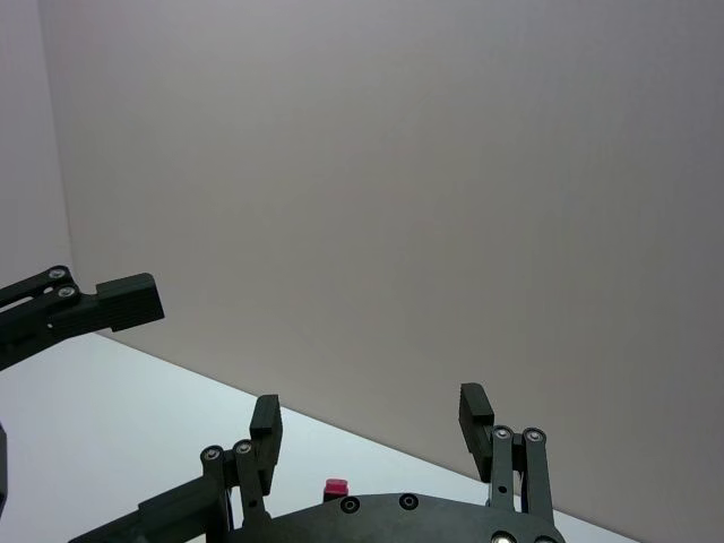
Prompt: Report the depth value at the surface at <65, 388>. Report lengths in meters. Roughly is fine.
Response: Depth: 0.61m.

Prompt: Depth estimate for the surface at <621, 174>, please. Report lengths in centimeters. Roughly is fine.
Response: Around 38cm.

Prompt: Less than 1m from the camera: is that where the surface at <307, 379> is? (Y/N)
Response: Y

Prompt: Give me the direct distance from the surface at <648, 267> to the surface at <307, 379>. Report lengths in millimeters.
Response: approx 425mm

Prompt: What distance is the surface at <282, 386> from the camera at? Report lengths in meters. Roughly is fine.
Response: I'd estimate 0.63m.

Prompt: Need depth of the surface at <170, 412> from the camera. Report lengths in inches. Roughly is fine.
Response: 23in from the camera.

